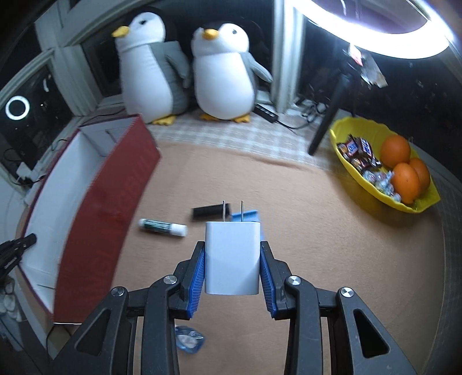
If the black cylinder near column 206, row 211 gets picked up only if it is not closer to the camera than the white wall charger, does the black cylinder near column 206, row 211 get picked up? yes
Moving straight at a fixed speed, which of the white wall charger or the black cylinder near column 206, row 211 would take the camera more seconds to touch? the black cylinder
